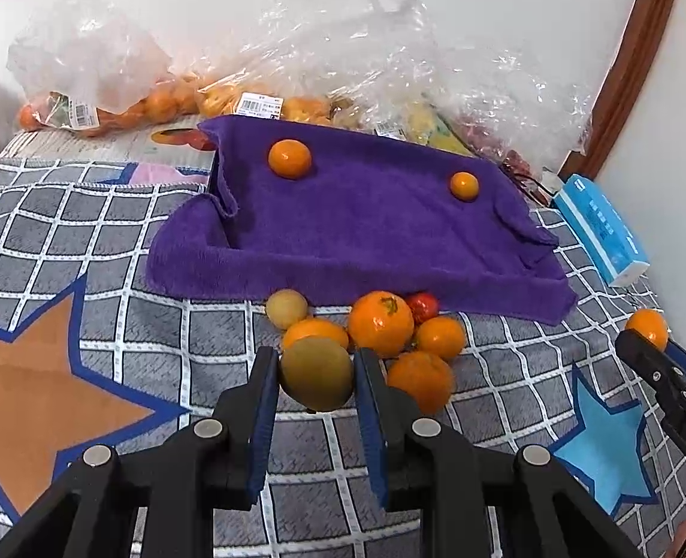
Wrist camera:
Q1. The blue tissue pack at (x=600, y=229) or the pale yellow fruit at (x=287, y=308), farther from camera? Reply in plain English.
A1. Out of the blue tissue pack at (x=600, y=229) and the pale yellow fruit at (x=287, y=308), the one further from the camera is the blue tissue pack.

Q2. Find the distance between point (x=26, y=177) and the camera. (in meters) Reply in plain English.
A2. Measured from the camera, point (x=26, y=177) is 0.248 m away.

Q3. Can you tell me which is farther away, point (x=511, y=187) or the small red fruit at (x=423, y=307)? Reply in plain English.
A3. Between point (x=511, y=187) and the small red fruit at (x=423, y=307), the greater distance from the camera belongs to point (x=511, y=187).

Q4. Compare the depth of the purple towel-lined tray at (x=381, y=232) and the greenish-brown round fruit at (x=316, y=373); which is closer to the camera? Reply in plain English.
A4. Of the purple towel-lined tray at (x=381, y=232) and the greenish-brown round fruit at (x=316, y=373), the one in front from the camera's view is the greenish-brown round fruit.

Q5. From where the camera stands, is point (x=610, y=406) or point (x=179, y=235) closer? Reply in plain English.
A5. Of point (x=610, y=406) and point (x=179, y=235), nearest the camera position is point (x=179, y=235).

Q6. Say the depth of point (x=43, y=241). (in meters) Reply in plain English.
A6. Judging by eye, point (x=43, y=241) is 0.219 m from the camera.

